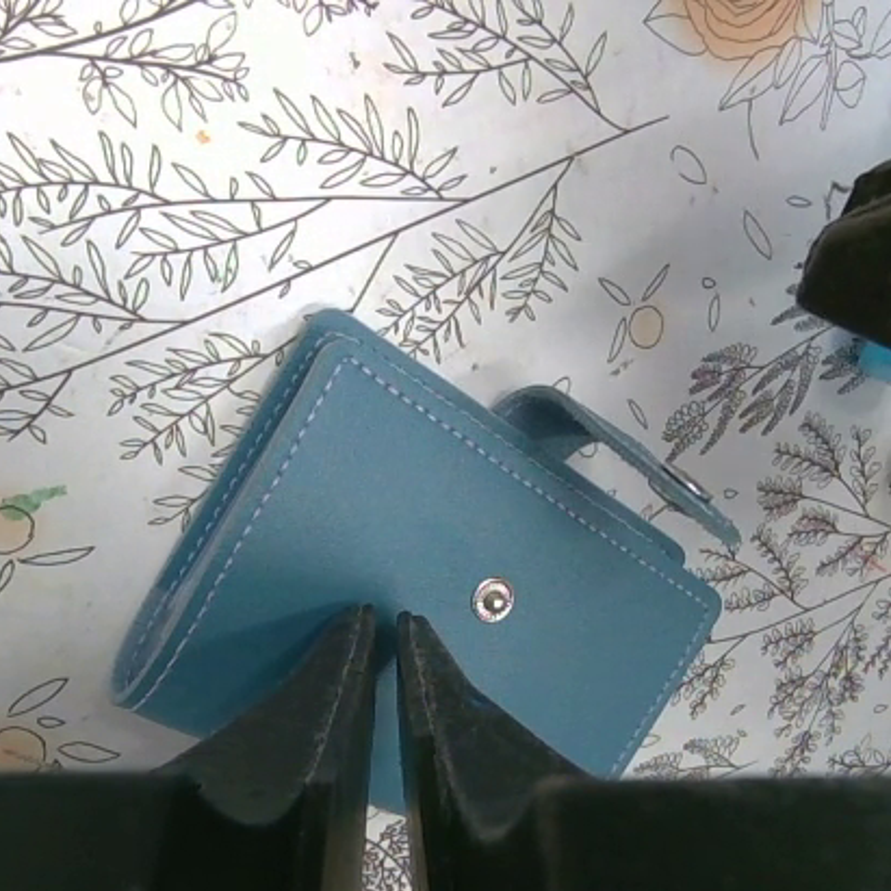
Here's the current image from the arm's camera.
Does the direction the gripper faces take it within 0.4 inches of the metal snap at (493, 597)?
Nope.
